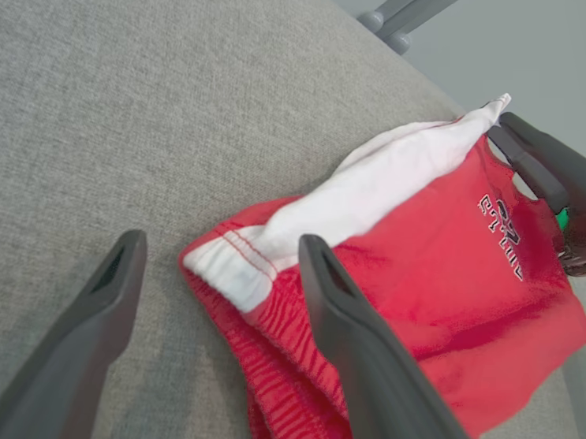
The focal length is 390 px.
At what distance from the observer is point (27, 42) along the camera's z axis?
107 millimetres

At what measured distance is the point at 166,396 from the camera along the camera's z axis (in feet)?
0.36

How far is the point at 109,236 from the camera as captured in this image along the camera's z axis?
0.11m

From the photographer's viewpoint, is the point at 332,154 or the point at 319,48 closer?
the point at 332,154

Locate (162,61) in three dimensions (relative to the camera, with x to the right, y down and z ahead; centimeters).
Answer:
(-4.9, -6.1, 14.0)

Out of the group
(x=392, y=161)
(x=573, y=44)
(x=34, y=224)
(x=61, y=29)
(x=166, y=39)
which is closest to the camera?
(x=34, y=224)

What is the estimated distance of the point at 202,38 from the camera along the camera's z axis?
0.16m

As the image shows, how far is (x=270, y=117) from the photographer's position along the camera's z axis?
0.566 ft

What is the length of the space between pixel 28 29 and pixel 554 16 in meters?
0.68

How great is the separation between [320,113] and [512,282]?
0.563 ft

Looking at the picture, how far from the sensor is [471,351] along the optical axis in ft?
0.66

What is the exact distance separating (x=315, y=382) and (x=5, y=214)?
101 mm

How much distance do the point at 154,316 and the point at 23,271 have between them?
0.132 ft

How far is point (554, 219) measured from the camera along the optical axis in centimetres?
30.5

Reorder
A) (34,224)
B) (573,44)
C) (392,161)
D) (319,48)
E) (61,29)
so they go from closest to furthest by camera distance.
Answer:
(34,224)
(61,29)
(392,161)
(319,48)
(573,44)

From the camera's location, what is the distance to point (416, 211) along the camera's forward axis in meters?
0.20

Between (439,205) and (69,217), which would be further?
(439,205)

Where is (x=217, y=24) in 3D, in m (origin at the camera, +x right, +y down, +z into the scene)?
(-0.033, -0.087, 0.168)

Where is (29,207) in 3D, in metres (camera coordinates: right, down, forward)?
(-0.073, -0.004, 0.095)

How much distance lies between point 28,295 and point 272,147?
111 mm

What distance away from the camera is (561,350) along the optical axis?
0.25 m

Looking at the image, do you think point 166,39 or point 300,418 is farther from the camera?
point 166,39
